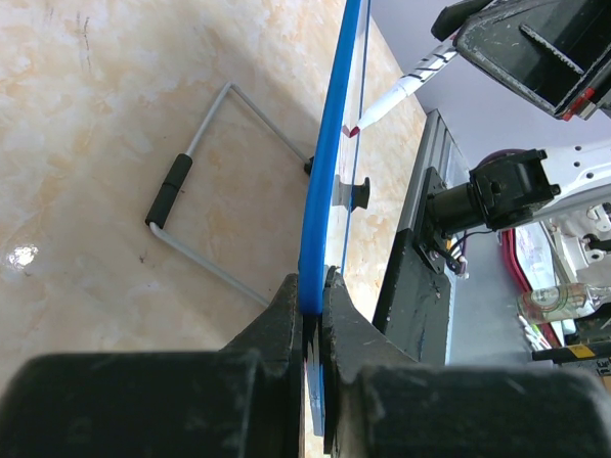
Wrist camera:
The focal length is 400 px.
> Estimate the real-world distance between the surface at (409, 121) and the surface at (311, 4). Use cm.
Approximately 25.4 centimetres.
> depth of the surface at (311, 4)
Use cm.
Approximately 49.3 centimetres.
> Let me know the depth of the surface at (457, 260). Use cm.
Approximately 58.7 centimetres.
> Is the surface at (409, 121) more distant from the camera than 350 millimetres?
Yes.
